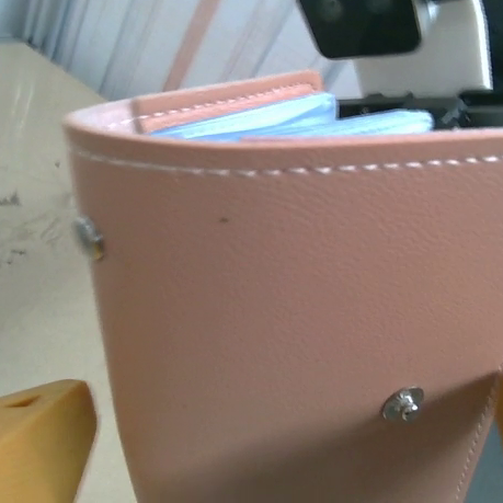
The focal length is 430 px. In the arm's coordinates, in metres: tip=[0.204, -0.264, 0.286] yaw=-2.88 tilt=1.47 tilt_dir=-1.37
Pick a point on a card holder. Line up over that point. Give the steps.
Card holder: at (287, 283)
Going straight down, the gripper lands at: (290, 393)
Gap right in the picture ≈ -0.021 m
Gap up in the picture ≈ -0.011 m, after correcting for the viewing angle (in raw pixels, the point is above the landing spot)
Picture right, in the arm's axes = (cos(yaw), sin(yaw)) = (cos(-2.88), sin(-2.88)) = (-0.966, -0.259)
Picture up, in the arm's axes = (-sin(yaw), cos(yaw)) = (0.259, -0.966)
Move = gap right × picture right + gap up × picture up = -0.021 × (-0.966, -0.259) + (-0.011) × (0.259, -0.966) = (0.017, 0.016) m
Goal = tip + move = (0.204, -0.264) + (0.017, 0.016) = (0.221, -0.248) m
Length of the move = √(0.017² + 0.016²) = 0.023 m
Lined up already (within 0.02 m)? 0.023 ≥ 0.02, so no
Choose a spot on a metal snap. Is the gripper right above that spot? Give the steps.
Metal snap: at (402, 407)
Going straight down, the gripper lands at: (290, 393)
Gap right in the picture ≈ 0.017 m
Gap up in the picture ≈ -0.007 m
Picture right, in the arm's axes = (cos(yaw), sin(yaw)) = (cos(-2.88), sin(-2.88)) = (-0.966, -0.259)
Picture up, in the arm's axes = (-sin(yaw), cos(yaw)) = (0.259, -0.966)
Move = gap right × picture right + gap up × picture up = 0.017 × (-0.966, -0.259) + (-0.007) × (0.259, -0.966) = (-0.018, 0.002) m
Goal = tip + move = (0.204, -0.264) + (-0.018, 0.002) = (0.186, -0.262) m
Length of the move = √((-0.018)² + 0.002²) = 0.018 m
Lined up (within 0.02 m)? 0.018 < 0.02, so yes
